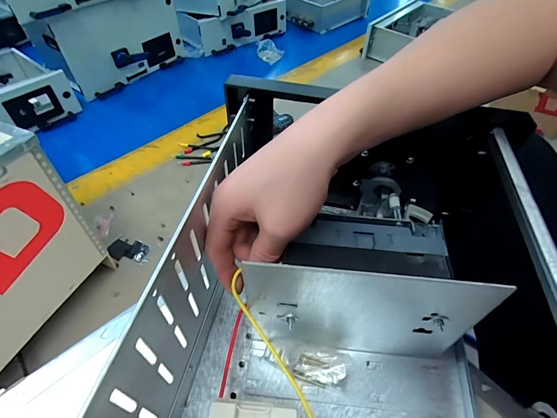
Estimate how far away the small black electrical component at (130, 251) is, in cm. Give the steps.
Edges: (107, 248), (149, 250)
True size ≈ 12.0 cm
Size in the image = √((149 - 107)² + (250 - 248)²) = 42 px
Focal length ≈ 320 px
Depth = focal length · true size / size in the image = 320 · 12.0 / 42 = 91.4 cm
